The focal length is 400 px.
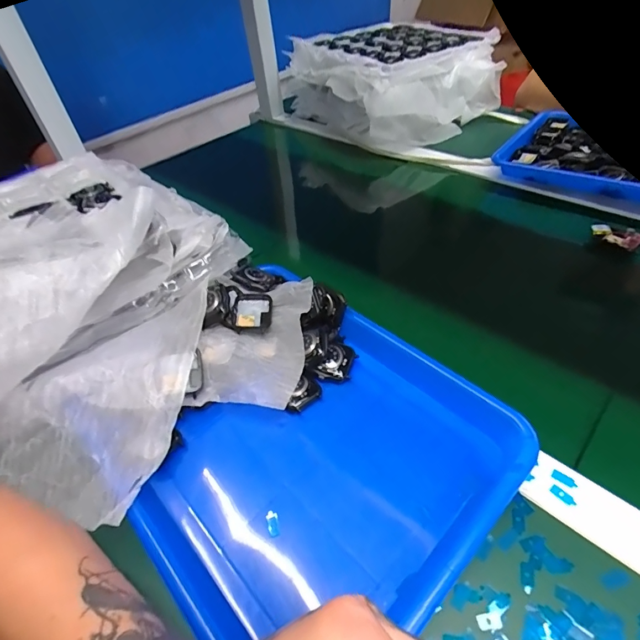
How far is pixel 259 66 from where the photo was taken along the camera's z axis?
75.7 centimetres

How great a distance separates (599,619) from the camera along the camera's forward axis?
0.23 m

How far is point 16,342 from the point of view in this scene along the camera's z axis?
304mm

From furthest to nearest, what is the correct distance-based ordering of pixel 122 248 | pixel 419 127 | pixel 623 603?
1. pixel 419 127
2. pixel 122 248
3. pixel 623 603

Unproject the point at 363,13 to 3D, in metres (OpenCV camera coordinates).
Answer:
(0.146, -1.017, 1.314)

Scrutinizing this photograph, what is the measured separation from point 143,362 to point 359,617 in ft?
0.88

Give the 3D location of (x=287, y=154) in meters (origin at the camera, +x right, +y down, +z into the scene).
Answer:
(-0.074, -0.372, 0.889)

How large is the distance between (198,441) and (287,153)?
0.72 metres

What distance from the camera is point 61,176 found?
505 mm

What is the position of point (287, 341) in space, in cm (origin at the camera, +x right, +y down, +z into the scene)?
(-3.1, 2.0, 37.1)

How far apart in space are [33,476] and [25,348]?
0.327ft

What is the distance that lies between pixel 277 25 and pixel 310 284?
67.8 cm

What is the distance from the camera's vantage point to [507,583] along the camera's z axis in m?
0.25

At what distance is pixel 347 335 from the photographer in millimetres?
394

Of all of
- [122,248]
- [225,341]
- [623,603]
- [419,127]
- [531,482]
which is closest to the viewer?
[623,603]

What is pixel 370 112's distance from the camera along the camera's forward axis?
643 mm

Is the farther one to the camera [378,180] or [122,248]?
[378,180]

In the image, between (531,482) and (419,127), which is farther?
(419,127)

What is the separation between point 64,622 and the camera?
0.17 metres

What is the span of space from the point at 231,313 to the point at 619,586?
34.9cm

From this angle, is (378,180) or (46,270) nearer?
(46,270)

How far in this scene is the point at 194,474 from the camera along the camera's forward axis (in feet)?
1.13

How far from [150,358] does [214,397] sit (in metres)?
0.06
